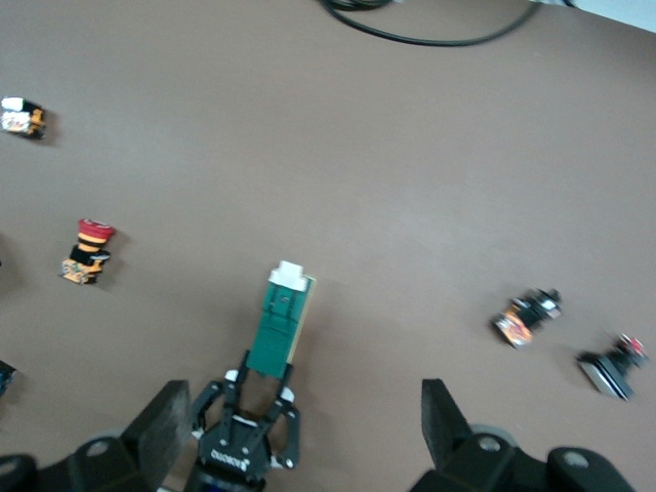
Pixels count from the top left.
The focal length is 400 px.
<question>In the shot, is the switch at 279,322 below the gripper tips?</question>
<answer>No.</answer>
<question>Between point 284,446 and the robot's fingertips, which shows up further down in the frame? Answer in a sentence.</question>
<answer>In the frame, point 284,446 appears further down.</answer>
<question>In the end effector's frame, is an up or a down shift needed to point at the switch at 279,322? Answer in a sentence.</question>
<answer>The gripper should go down.</answer>
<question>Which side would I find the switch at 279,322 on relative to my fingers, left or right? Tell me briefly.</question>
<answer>My answer: left.</answer>
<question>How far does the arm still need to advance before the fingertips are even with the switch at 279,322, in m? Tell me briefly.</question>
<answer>0.284 m.</answer>
